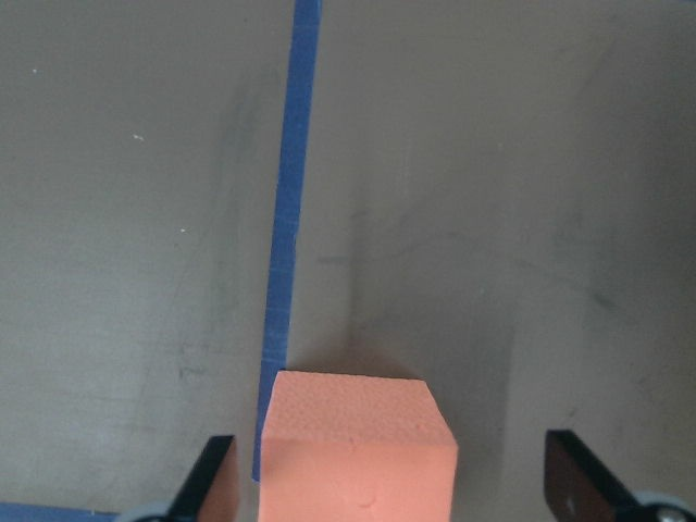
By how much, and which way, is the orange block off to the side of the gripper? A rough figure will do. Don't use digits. left by one centimetre
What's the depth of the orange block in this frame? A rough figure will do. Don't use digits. fifteen centimetres
